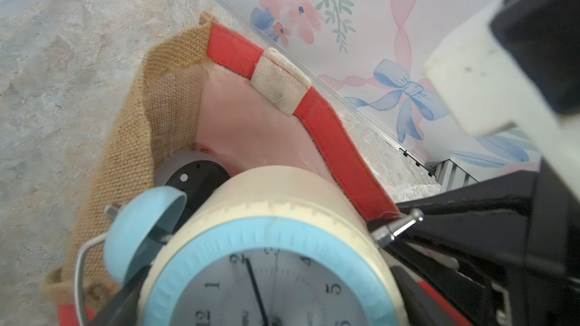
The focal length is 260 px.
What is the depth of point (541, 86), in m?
0.065
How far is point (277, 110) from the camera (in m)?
0.204
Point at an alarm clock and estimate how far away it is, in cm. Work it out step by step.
Location: (270, 278)
Edge pixels: (104, 261), (384, 261)
Apparent size = 384 - 104 = 280 px
Real size ~ 9.3 cm
Depth = focal length * real size / apparent size = 260 * 9.3 / 280 = 8.6 cm
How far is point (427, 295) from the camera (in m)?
0.076
